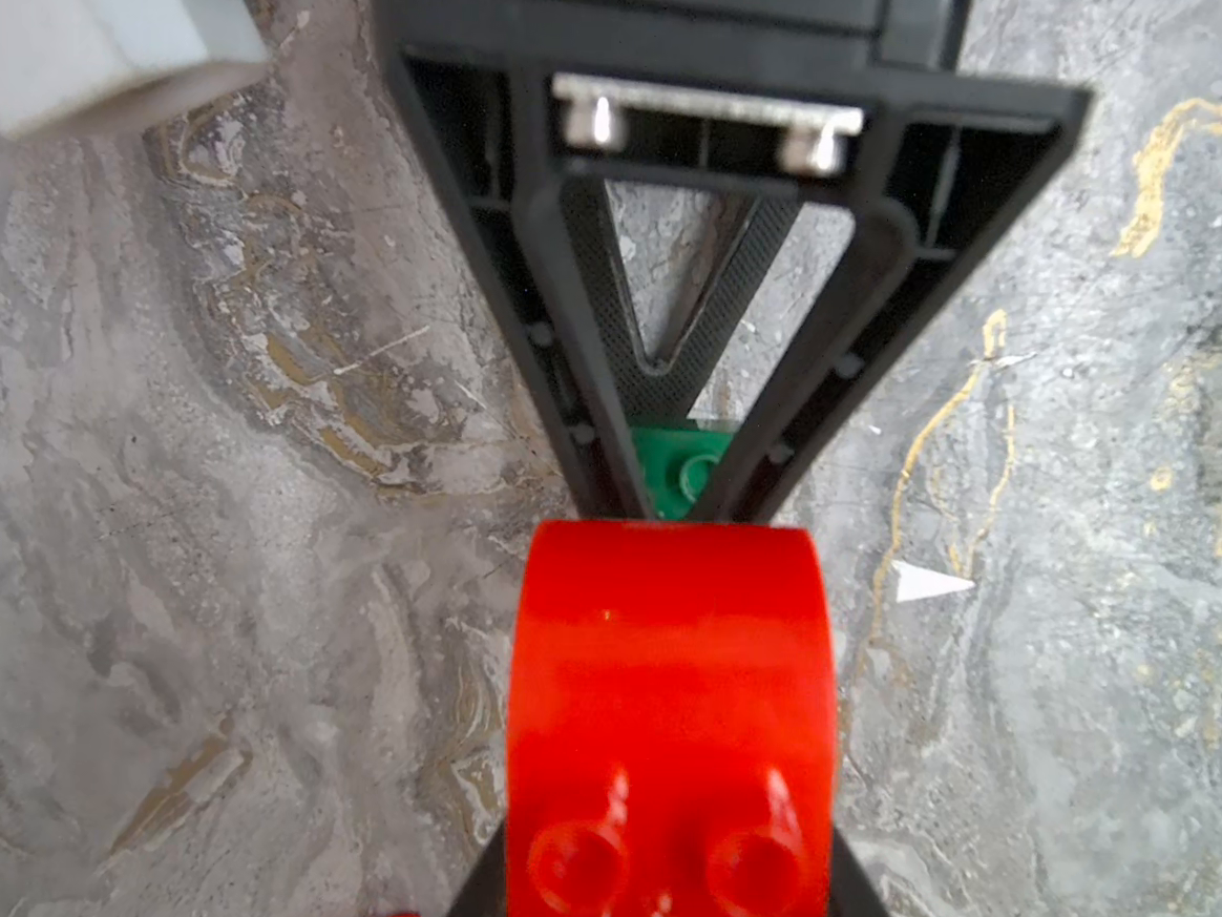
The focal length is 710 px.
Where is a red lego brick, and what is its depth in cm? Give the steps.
Position in the image: (670, 728)
Endpoints: (508, 782), (831, 789)
Span in pixels = sqrt((831 - 508)^2 + (789 - 782)^2) = 323 px
True span ≈ 3.1 cm
Depth = focal length * true span / span in pixels = 710 * 3.1 / 323 = 6.8 cm
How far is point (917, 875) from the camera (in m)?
0.183
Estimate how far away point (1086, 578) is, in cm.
17.1
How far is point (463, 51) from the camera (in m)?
0.062
